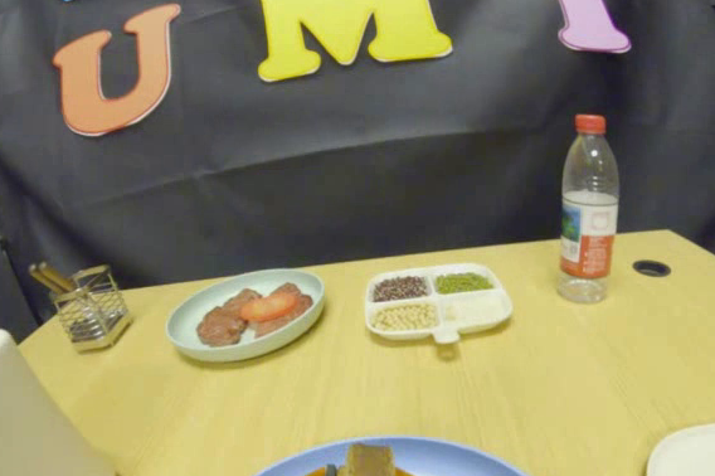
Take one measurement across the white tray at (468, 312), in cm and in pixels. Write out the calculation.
Physical size ≈ 16.3 cm
Opposite edges: (365, 313), (509, 297)
Size in the image = sqrt((509 - 365)^2 + (313 - 297)^2) = 145 px
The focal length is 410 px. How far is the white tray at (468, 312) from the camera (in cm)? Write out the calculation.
Distance from the camera = focal length * physical size / size in the image = 410 * 16.3 / 145 = 46.1 cm
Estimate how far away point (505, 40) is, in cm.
56.7
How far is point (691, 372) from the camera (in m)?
0.283
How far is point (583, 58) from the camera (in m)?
0.565
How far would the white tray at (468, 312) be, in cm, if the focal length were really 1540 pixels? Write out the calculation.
Distance from the camera = focal length * physical size / size in the image = 1540 * 16.3 / 145 = 173.1 cm
